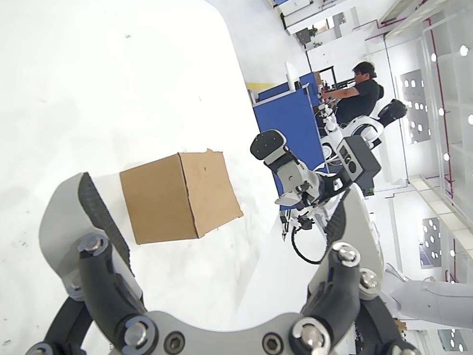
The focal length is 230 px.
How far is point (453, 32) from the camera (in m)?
4.267
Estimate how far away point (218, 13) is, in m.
0.585
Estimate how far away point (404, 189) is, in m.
5.476
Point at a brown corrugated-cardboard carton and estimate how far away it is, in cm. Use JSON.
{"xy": [180, 196], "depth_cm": 21.3}
